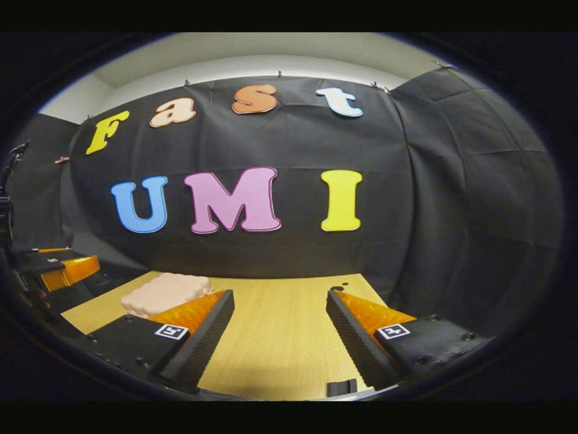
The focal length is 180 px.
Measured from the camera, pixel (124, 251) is 64.3cm away.
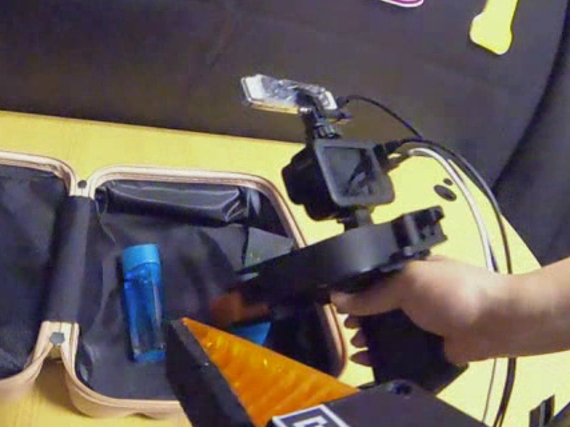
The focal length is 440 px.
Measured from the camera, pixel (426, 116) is 83.1cm away.
